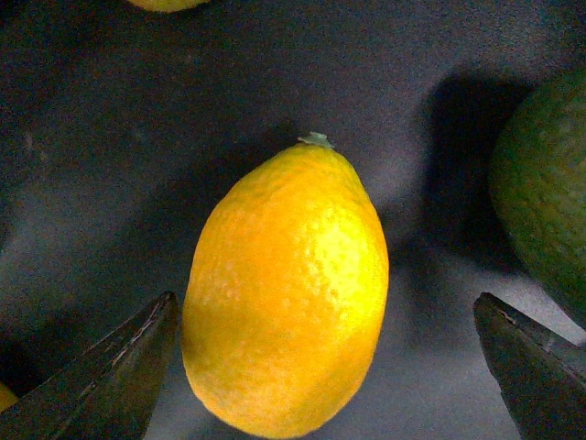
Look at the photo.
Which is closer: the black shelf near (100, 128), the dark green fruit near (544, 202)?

That would be the dark green fruit.

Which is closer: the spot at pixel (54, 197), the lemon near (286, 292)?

That would be the lemon near (286, 292).

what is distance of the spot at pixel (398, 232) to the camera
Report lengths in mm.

126 mm.

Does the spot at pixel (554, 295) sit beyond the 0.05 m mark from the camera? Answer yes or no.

Yes.

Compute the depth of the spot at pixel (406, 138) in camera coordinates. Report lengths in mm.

Roughly 120 mm.

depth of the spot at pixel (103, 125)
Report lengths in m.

0.136 m or so.

